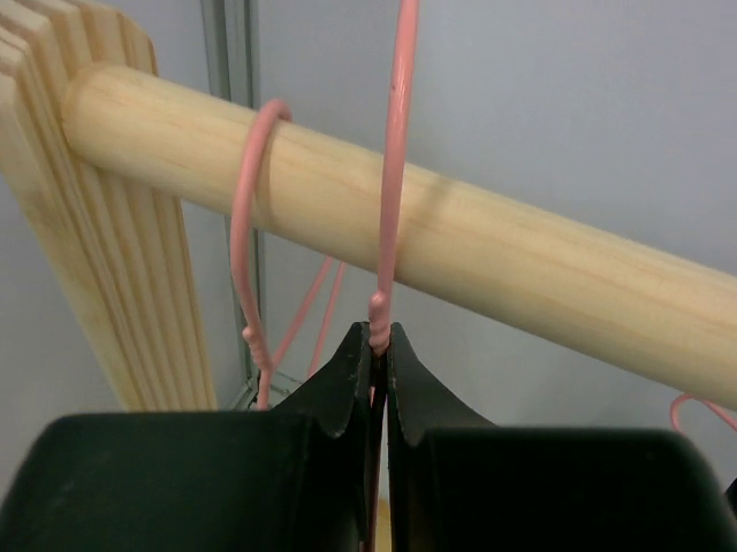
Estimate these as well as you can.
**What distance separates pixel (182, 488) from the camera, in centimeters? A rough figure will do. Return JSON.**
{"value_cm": 3}

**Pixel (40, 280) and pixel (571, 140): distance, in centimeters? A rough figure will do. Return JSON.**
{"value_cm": 37}

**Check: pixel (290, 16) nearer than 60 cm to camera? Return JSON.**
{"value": true}

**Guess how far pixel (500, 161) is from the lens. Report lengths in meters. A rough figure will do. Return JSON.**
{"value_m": 0.35}

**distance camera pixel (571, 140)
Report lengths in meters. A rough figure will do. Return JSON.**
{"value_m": 0.32}

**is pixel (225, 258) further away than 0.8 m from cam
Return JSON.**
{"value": false}

